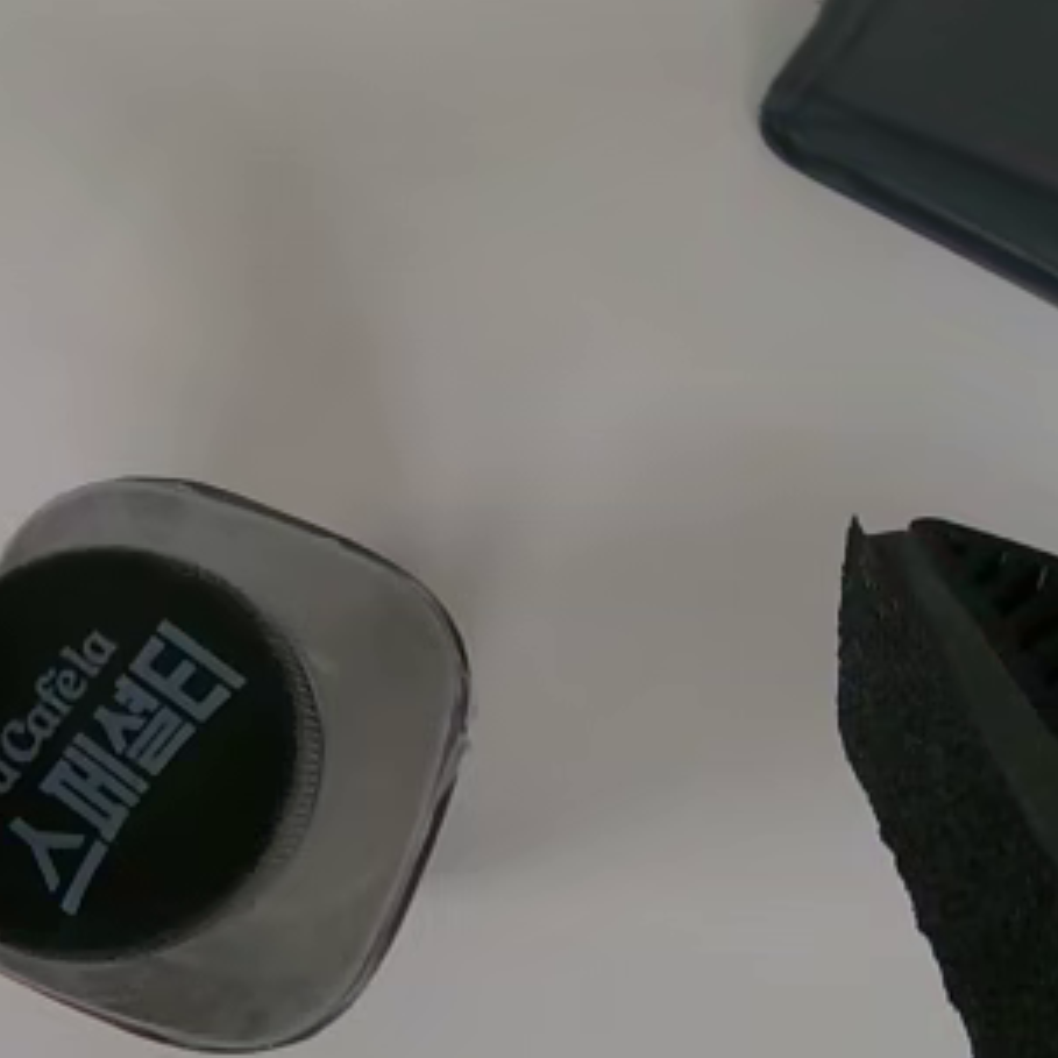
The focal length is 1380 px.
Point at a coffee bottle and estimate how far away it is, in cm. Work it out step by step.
Pixel: (396, 693)
Endpoints: (83, 1010), (273, 511)
Span in the image = sqrt((273 - 83)**2 + (1010 - 511)**2) = 534 px
Real span ~ 6.1 cm
Distance = focal length * real span / span in the image = 1380 * 6.1 / 534 = 15.8 cm
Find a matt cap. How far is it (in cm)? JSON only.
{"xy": [113, 832], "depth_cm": 12.1}
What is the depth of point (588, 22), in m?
0.317
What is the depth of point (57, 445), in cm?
29.2
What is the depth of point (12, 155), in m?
0.302
